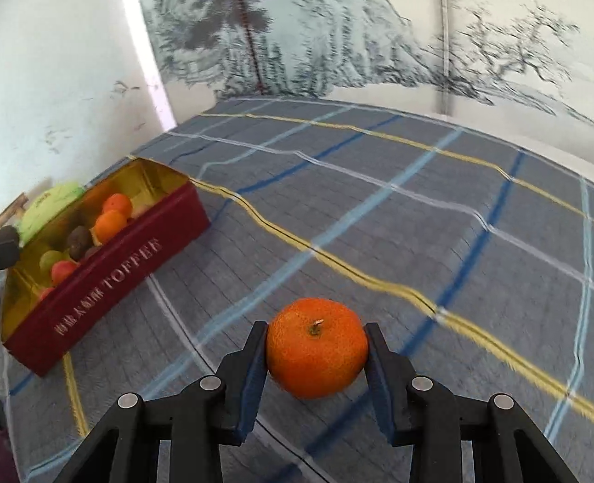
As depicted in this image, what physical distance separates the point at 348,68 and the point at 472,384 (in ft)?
2.185

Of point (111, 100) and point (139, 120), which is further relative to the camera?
point (139, 120)

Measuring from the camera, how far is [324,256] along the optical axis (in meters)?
0.204

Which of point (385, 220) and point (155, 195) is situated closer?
point (385, 220)

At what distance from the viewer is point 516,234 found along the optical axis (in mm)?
185

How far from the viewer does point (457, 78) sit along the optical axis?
1.474 feet

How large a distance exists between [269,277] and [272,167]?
0.169 m

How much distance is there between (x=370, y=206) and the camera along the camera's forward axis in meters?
0.240

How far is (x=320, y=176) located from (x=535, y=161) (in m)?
0.298

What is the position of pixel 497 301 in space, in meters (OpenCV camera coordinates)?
(0.129, 0.037, 0.146)

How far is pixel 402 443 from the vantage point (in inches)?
2.28

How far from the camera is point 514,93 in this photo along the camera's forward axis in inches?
14.91

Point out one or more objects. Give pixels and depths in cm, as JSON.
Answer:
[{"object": "orange mandarin", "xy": [317, 347], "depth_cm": 9.2}, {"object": "tin", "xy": [106, 283], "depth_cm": 19.1}, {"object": "blue-grey checked cloth", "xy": [451, 229], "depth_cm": 20.1}]

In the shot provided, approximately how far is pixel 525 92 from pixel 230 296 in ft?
2.026

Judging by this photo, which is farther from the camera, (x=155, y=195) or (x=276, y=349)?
(x=155, y=195)

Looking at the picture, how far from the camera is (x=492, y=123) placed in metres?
0.454

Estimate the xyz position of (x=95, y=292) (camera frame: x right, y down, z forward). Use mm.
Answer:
(-164, 38, 184)

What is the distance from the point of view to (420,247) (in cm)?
19.3
